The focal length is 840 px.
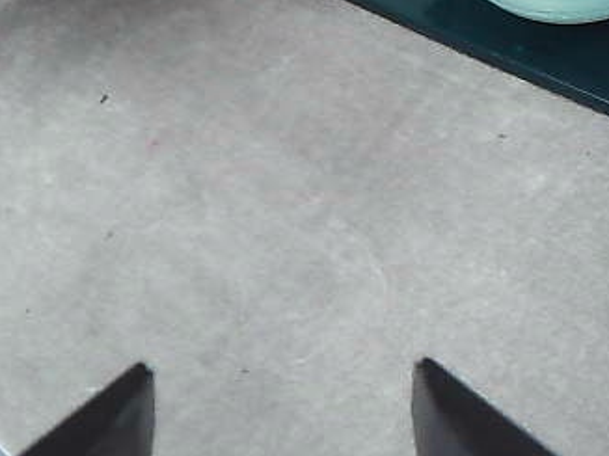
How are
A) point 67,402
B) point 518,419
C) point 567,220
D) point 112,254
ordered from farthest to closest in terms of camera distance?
point 112,254
point 67,402
point 567,220
point 518,419

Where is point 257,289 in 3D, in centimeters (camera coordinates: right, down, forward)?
(-2.0, 2.6, 35.4)

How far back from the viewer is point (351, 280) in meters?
0.345

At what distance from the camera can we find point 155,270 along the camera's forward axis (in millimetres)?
372

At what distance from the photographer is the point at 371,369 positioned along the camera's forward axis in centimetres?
32.9

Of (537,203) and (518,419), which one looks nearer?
(518,419)

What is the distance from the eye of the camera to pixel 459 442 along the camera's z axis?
0.098 m

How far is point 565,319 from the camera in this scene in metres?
0.316

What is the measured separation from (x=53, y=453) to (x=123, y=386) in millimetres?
20

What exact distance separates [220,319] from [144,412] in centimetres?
24.2

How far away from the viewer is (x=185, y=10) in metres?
0.428

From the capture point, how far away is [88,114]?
418 millimetres

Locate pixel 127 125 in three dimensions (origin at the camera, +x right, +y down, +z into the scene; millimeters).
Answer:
(-87, -50, 408)

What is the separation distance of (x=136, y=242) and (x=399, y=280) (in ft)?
0.401

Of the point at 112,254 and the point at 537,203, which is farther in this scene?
the point at 112,254

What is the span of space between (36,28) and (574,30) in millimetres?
280

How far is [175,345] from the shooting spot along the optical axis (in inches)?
13.97

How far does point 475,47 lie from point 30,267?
0.227 meters

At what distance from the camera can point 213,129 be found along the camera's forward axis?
0.393 metres

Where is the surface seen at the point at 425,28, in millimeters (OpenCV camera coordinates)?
(55, -90, 377)

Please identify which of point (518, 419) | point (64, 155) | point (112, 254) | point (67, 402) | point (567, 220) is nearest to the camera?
point (518, 419)

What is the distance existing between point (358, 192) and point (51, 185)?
6.09 inches
